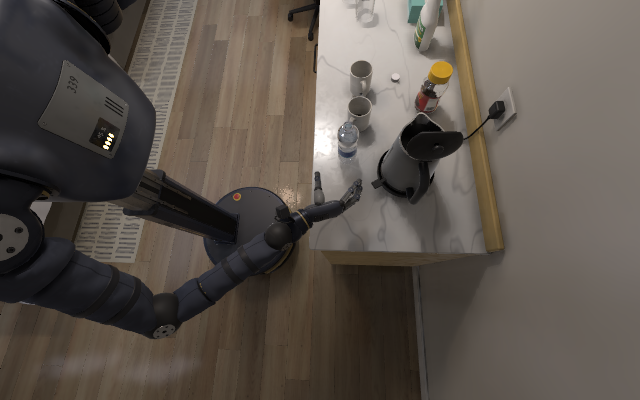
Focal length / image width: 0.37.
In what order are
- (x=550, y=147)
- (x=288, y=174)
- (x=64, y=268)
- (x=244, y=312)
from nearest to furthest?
(x=64, y=268), (x=550, y=147), (x=244, y=312), (x=288, y=174)

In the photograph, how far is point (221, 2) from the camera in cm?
243.6

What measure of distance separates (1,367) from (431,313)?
2.643 metres

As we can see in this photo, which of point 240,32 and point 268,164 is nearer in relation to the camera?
point 268,164

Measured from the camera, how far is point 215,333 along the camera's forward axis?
5.127 feet

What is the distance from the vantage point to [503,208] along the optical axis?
2.313 ft

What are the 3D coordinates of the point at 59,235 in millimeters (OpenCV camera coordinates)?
(-1721, 235, 1680)

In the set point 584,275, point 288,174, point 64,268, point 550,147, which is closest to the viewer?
point 64,268

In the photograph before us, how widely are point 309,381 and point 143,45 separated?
120.23 inches

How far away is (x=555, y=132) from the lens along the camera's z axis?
53.4 centimetres

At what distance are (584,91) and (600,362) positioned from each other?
482mm

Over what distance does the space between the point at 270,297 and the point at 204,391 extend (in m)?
0.626

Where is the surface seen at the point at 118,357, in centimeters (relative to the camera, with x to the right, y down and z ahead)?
(-124.4, 97.2, 156.9)

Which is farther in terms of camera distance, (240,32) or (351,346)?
(240,32)

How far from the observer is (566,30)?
0.509 meters

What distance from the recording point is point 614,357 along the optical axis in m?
0.415

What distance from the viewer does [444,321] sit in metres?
1.108

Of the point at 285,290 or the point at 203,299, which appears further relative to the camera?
the point at 285,290

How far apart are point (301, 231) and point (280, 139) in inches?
56.11

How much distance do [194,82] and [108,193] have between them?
2068 mm

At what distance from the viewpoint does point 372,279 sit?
1.579 m

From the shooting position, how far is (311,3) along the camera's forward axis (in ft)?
7.647

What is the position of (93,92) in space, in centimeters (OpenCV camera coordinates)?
(-39.3, -18.7, 44.1)
